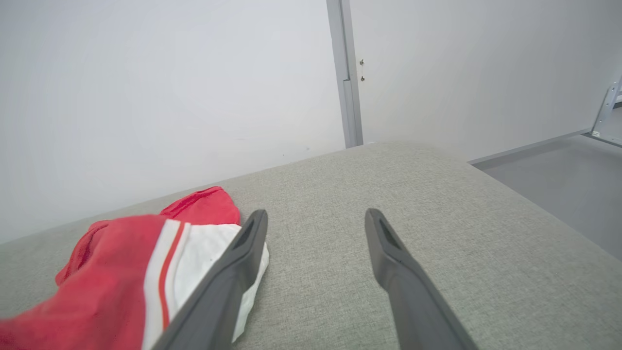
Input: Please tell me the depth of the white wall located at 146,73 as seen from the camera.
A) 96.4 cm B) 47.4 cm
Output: B
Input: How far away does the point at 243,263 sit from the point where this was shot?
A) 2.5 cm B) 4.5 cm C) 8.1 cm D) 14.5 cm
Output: C
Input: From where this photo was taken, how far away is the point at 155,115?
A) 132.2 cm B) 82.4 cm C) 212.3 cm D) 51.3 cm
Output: D
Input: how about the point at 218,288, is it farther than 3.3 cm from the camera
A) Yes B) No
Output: A
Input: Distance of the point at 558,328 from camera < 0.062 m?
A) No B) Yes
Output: A
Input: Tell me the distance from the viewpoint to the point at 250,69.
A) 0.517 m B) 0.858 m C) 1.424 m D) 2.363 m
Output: A
